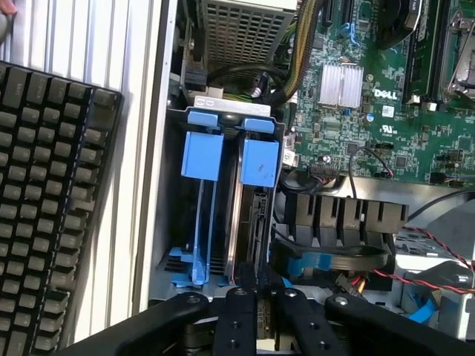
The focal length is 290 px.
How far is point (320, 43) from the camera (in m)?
0.309
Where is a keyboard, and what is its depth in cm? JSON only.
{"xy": [58, 122], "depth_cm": 28.2}
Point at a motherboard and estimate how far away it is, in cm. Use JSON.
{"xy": [421, 133], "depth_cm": 32.5}
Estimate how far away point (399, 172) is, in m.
0.325
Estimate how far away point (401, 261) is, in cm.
24.6
